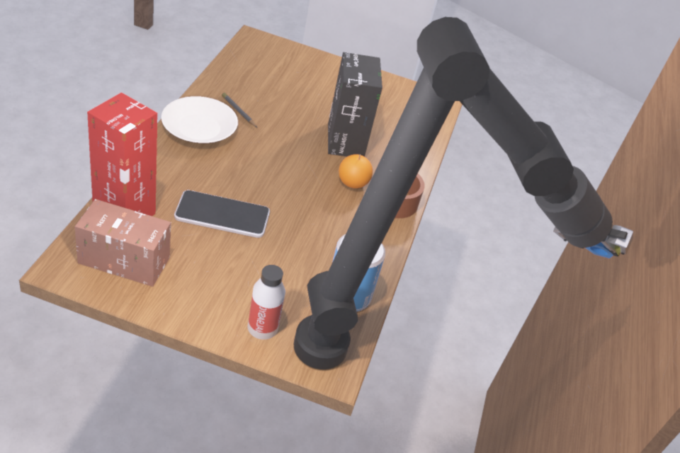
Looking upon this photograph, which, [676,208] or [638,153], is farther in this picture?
[638,153]

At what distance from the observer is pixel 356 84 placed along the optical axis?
4.493ft

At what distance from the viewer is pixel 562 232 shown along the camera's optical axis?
1.026 m

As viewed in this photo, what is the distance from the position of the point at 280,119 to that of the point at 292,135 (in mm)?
51

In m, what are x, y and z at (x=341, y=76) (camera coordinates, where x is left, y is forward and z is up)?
(-0.003, 1.403, 0.271)

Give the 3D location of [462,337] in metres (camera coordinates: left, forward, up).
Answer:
(-0.388, 2.459, -0.352)

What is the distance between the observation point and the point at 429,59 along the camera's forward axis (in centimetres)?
80.1

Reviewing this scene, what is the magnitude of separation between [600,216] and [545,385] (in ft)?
2.276

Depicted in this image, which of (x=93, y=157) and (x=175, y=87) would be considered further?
(x=175, y=87)

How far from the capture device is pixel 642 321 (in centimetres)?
112.1

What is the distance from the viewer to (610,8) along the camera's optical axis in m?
3.580

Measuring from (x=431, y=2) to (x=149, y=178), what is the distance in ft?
6.588

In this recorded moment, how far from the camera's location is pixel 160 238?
3.740 feet

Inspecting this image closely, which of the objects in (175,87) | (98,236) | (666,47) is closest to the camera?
(98,236)

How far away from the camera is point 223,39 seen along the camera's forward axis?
3.437m

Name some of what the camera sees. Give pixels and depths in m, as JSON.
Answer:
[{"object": "box", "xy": [354, 105], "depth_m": 1.400}, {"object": "bottle", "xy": [267, 303], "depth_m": 1.087}]

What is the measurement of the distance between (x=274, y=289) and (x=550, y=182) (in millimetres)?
401

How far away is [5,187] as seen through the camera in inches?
101.14
